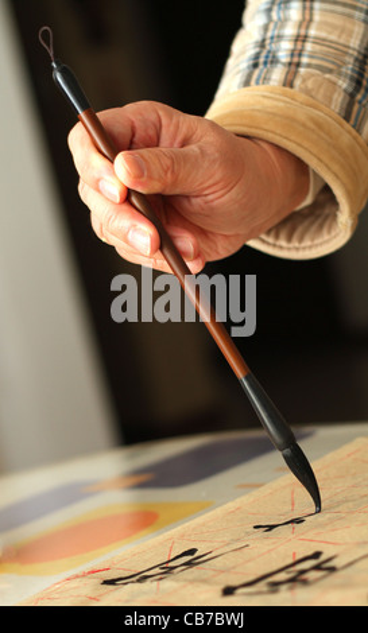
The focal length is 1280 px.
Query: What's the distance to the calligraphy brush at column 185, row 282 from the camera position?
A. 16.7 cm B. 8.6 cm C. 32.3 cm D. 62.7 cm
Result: D
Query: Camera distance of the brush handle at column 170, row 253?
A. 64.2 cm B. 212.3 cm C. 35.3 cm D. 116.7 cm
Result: A
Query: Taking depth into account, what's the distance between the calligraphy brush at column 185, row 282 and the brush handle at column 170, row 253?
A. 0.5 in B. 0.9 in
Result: B
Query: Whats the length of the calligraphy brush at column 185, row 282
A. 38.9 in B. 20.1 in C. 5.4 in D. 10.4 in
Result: D
